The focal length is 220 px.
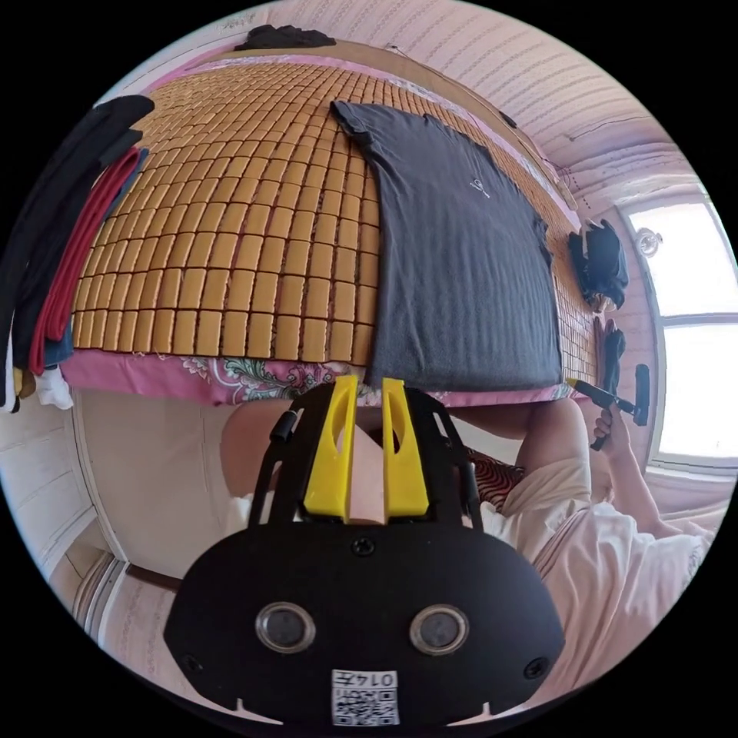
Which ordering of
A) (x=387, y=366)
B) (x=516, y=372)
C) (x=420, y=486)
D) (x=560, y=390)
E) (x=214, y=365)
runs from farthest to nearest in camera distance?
(x=560, y=390) > (x=516, y=372) > (x=387, y=366) > (x=214, y=365) > (x=420, y=486)

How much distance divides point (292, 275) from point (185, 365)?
5.56 inches

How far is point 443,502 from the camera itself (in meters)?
0.06

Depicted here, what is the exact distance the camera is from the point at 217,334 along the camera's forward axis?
168 millimetres

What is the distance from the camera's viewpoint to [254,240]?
0.584 feet

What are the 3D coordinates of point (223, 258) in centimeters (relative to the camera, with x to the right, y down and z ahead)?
(-14.9, -11.8, 16.6)

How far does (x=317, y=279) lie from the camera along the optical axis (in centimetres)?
20.3

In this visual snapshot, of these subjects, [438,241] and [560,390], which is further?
[560,390]

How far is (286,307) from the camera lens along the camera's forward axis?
19.4 cm

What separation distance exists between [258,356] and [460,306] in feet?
0.84

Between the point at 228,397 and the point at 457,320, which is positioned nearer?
the point at 228,397

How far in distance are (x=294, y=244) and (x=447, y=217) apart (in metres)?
0.24

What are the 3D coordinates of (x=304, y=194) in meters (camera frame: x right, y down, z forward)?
(-0.082, -0.216, 0.195)

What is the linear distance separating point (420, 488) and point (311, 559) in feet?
0.13

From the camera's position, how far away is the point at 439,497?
0.204 ft

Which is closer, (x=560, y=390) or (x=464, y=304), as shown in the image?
(x=464, y=304)

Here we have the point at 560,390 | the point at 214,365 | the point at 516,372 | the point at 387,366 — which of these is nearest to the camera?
the point at 214,365

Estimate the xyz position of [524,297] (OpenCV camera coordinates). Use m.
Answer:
(0.307, -0.159, 0.356)

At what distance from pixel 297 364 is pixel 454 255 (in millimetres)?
265

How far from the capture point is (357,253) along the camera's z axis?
0.22 meters

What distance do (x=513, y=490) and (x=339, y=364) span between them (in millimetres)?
452

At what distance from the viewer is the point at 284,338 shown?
0.636ft

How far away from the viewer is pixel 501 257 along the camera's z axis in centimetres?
32.8
